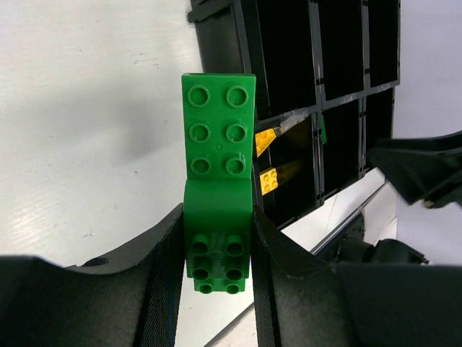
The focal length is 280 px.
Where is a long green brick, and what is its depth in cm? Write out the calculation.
Location: (219, 137)
Edge pixels: (219, 74), (219, 291)
Size in pixels = 291 - 74 = 217 px
Physical size ≈ 10.6 cm
Distance = focal length * physical size / size in pixels = 280 * 10.6 / 217 = 13.7 cm
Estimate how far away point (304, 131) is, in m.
0.364
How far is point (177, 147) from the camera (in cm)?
32.2
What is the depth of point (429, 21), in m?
0.557
